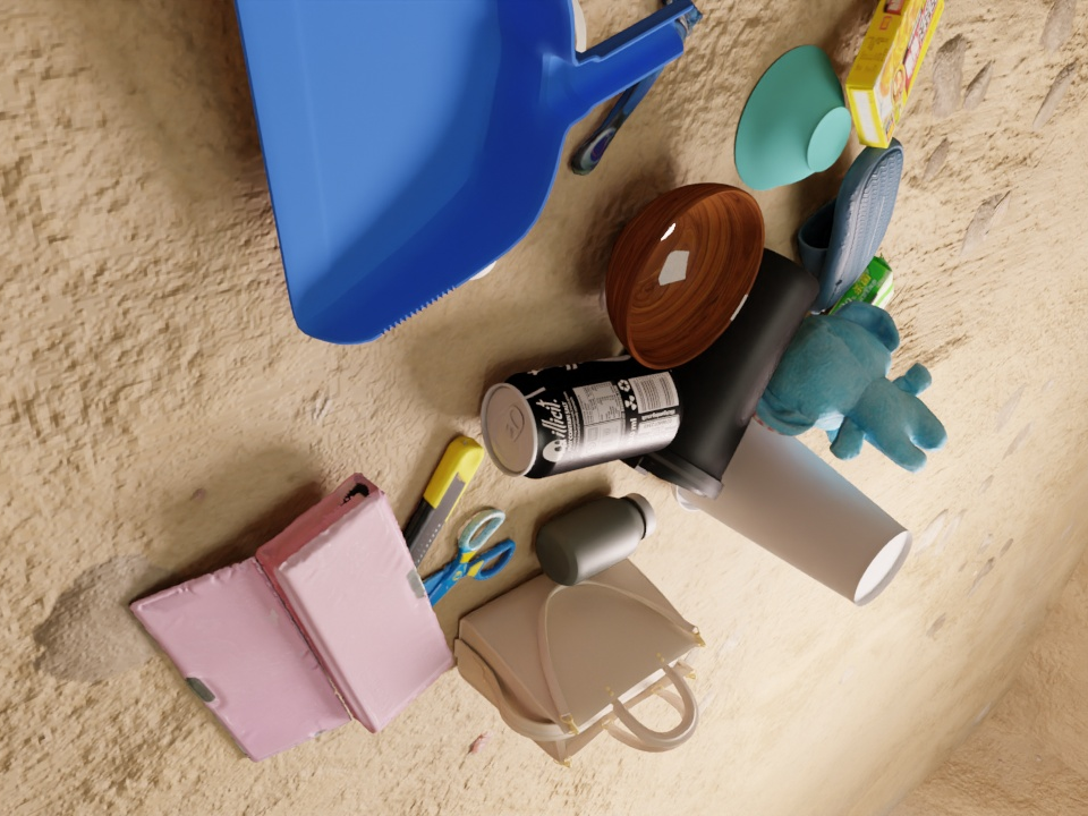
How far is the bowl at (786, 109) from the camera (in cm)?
84.4
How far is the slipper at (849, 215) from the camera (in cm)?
95.5
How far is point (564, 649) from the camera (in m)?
0.873
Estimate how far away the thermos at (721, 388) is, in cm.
90.6
